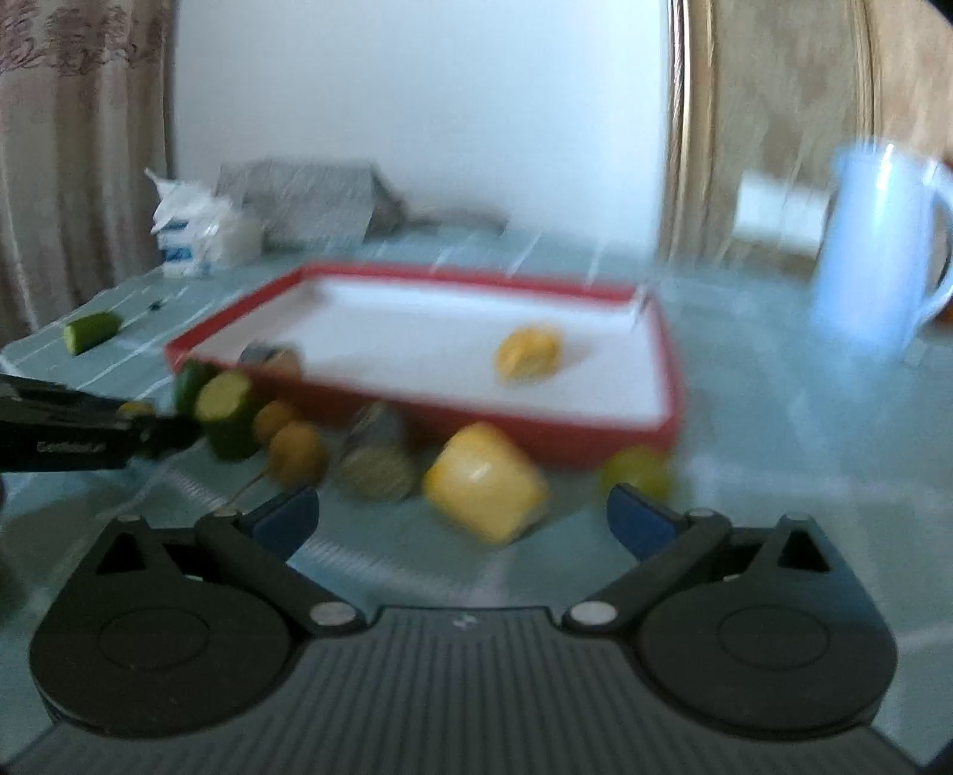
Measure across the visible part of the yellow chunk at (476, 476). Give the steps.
Physical span: about 4.8 cm
Edges: (443, 449), (533, 523)
Apparent span = sqrt((533 - 443)^2 + (523 - 449)^2) = 117 px
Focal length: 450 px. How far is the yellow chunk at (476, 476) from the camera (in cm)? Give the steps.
Depth = focal length * physical span / apparent span = 450 * 4.8 / 117 = 18.5 cm
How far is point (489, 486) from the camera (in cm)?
17.1
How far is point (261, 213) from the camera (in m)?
0.592
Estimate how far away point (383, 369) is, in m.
0.298
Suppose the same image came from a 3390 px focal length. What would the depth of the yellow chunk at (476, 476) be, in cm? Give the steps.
Depth = focal length * physical span / apparent span = 3390 * 4.8 / 117 = 139.1 cm
